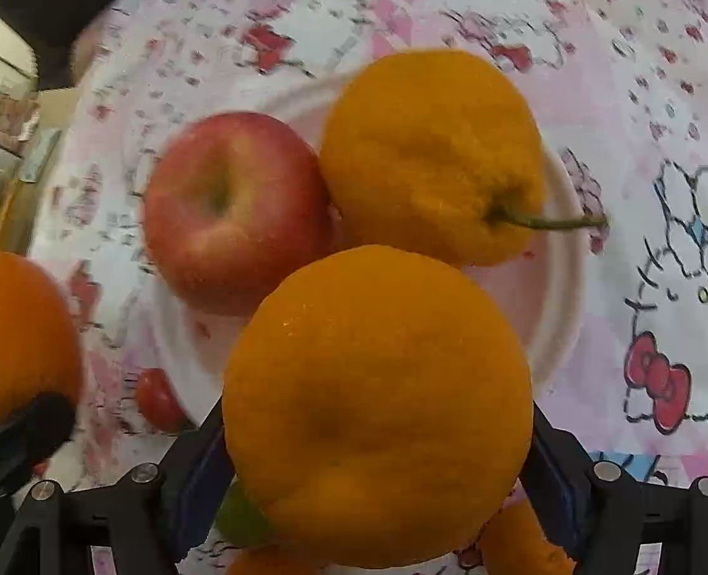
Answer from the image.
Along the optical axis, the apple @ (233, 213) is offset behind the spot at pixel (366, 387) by 6.0 centimetres.
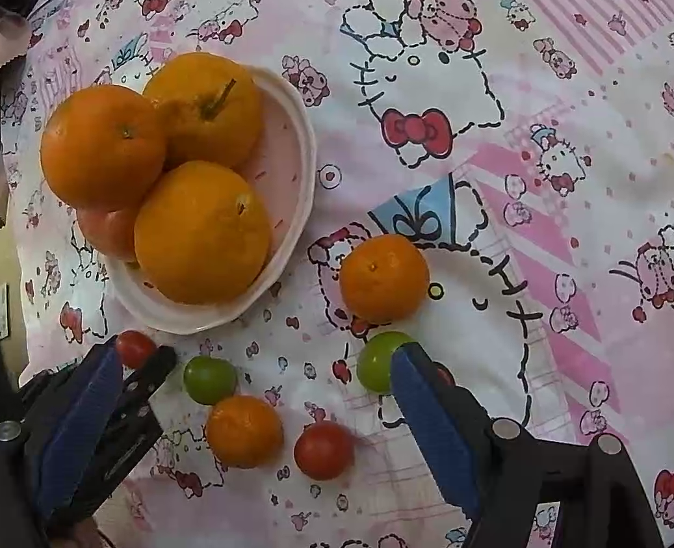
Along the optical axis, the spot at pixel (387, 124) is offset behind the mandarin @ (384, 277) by 4.2 centimetres.
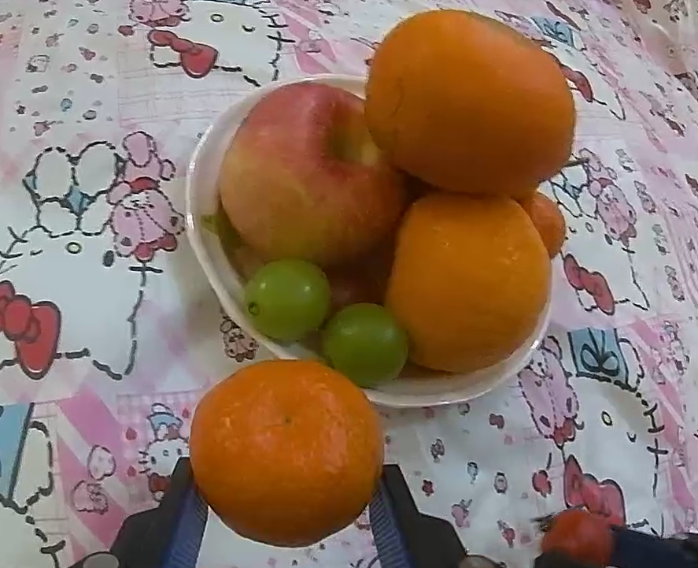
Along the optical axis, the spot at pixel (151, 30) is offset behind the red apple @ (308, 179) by 10.3 centimetres.
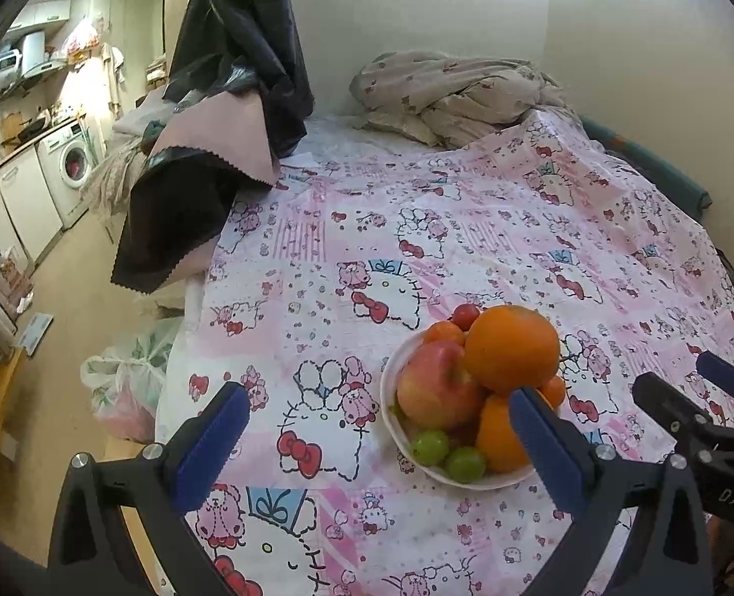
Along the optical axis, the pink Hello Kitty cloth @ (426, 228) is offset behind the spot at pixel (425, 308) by 13.7 centimetres.
